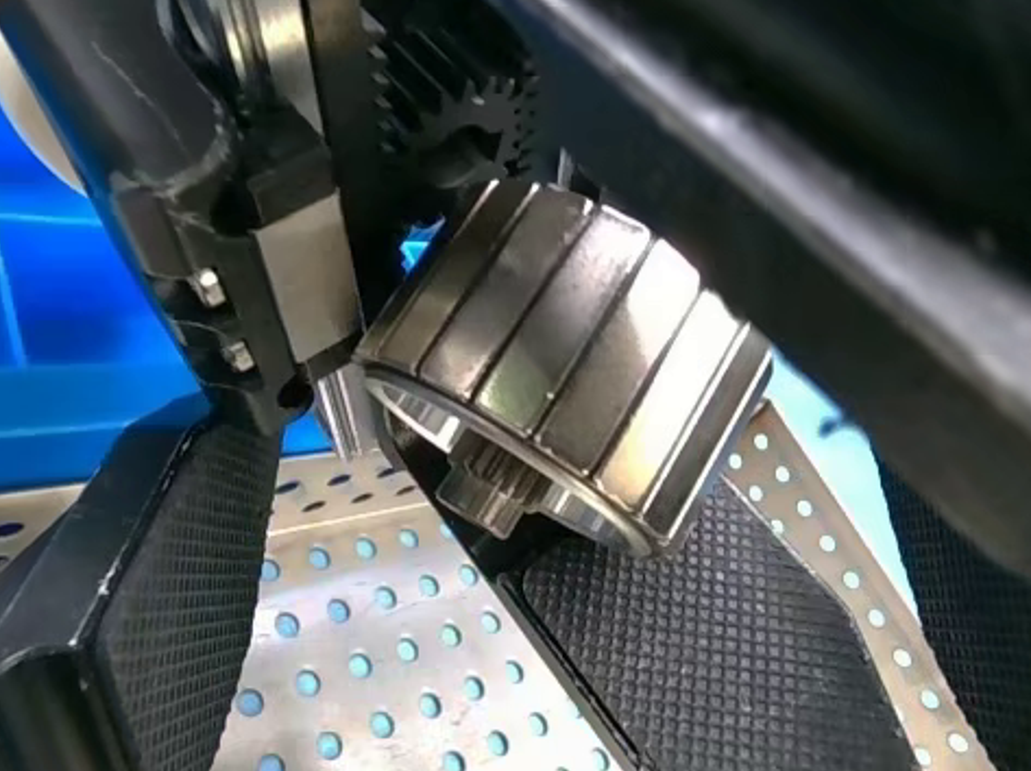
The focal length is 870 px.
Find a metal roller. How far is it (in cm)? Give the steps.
Pixel: (554, 347)
Endpoints: (414, 274), (705, 478)
Size in pixels = √((705 − 414)² + (478 − 274)²) = 355 px
True size ≈ 3.1 cm
Depth = focal length × true size ÷ size in pixels = 870 × 3.1 ÷ 355 = 7.6 cm
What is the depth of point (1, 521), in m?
0.171
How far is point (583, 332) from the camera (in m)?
0.072
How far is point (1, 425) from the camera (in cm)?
14.8
